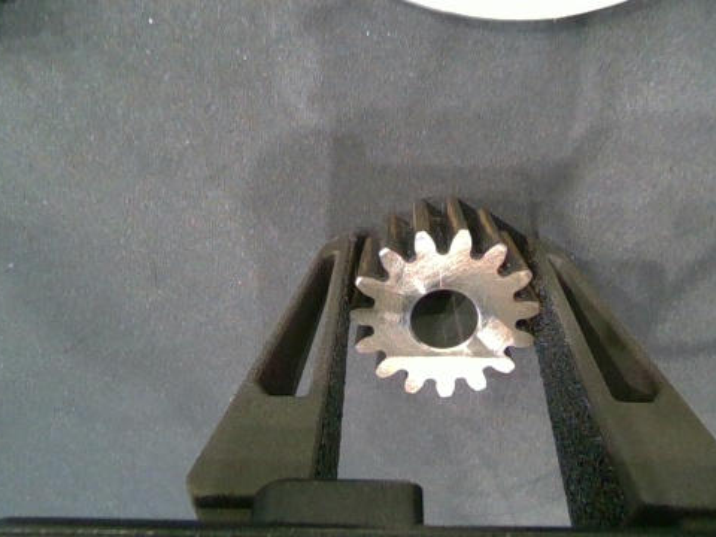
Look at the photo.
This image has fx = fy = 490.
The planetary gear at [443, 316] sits 11.7 cm from the camera.
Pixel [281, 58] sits 11.0 cm from the camera.
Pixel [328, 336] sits 9.1 cm from the camera.
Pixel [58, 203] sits 12.9 cm from the camera.
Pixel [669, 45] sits 10.1 cm from the camera.
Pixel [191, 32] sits 10.9 cm from the camera.
